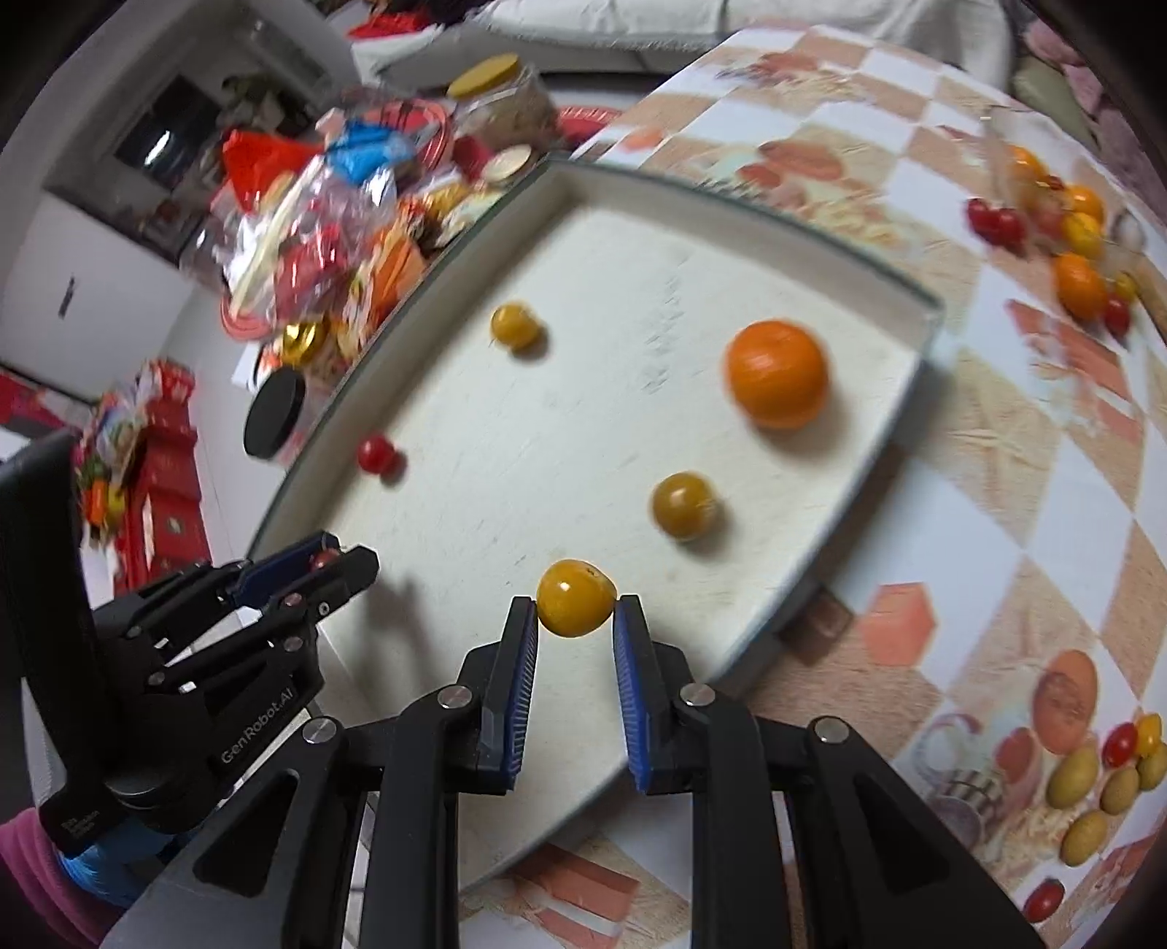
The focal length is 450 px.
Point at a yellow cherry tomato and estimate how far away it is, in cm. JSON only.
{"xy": [573, 598], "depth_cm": 11.6}
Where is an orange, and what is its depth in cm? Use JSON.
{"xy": [775, 367], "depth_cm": 12.6}
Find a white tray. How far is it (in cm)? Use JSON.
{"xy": [537, 463], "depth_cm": 18.5}
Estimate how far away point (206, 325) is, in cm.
186.3
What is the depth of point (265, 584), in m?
0.156
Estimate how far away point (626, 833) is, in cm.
13.9
